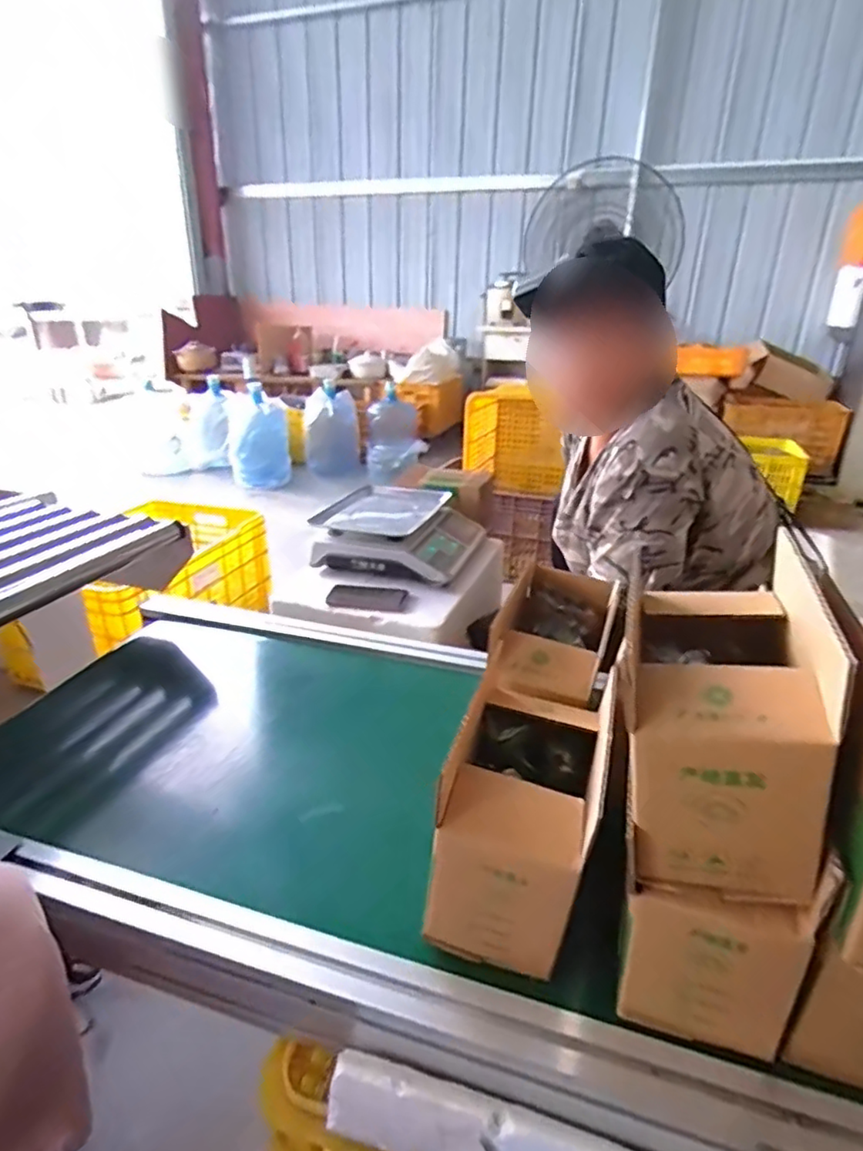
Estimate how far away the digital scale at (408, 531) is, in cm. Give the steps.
Endpoints: (310, 518), (479, 545)
True span: about 40.6 cm
Span in pixels = sqrt((479 - 310)^2 + (545 - 518)^2) = 171 px
Focal length: about 610 px
Distance from the camera = focal length * true span / span in pixels = 610 * 40.6 / 171 = 144.8 cm
